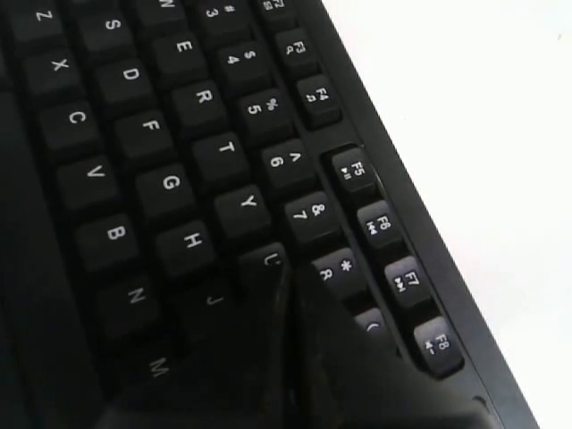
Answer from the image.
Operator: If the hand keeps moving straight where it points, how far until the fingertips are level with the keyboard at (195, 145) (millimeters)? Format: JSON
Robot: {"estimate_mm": 31}
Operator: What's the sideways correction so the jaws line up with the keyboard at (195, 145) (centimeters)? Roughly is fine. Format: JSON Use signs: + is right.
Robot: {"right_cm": -3}
